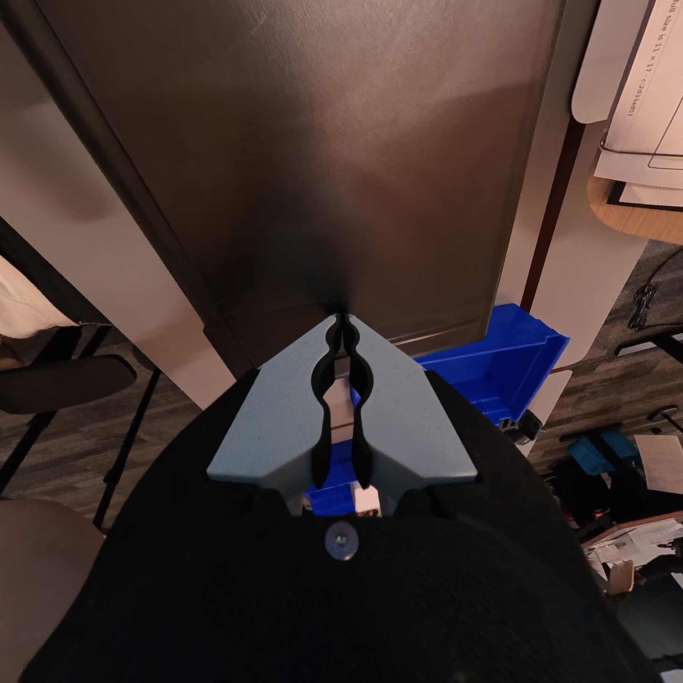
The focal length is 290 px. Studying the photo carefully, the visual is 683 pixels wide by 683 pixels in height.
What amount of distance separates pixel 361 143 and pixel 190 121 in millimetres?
57

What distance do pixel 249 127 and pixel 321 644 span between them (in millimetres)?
129

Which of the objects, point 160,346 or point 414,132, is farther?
point 160,346

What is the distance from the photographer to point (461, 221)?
0.129m

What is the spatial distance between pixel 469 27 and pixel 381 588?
0.474 feet

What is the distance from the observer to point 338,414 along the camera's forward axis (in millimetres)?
602

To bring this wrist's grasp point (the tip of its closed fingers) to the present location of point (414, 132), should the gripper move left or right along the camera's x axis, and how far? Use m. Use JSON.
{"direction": "right", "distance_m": 0.026}

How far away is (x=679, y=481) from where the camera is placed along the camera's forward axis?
85.04 inches

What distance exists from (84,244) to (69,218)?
0.027m

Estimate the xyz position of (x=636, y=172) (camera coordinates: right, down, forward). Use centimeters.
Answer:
(22.6, -13.0, 22.0)

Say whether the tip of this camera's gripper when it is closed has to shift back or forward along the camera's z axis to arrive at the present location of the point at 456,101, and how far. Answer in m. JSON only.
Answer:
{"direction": "back", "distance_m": 0.053}

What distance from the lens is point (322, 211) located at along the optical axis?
117 millimetres

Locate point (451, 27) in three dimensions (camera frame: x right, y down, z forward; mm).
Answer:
(33, -95, 87)

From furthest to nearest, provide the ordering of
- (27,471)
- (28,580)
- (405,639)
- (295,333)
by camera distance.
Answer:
(27,471)
(28,580)
(295,333)
(405,639)

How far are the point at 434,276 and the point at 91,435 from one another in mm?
2206

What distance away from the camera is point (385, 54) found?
8.8cm

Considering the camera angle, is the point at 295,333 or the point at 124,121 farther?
the point at 295,333

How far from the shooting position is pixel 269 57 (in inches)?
3.33

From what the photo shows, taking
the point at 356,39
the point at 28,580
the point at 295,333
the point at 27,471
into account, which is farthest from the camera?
the point at 27,471

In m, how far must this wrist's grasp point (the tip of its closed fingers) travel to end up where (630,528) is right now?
3.234

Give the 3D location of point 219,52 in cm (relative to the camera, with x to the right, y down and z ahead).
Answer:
(-3.5, -8.3, 8.3)

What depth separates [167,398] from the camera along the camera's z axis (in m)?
1.555

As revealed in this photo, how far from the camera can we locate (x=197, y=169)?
0.331ft

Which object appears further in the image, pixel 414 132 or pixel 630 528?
pixel 630 528

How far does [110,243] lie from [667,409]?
3892 mm

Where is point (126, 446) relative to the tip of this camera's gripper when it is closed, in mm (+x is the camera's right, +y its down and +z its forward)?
(-764, 387, 864)

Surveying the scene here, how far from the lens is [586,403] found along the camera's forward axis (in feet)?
7.408
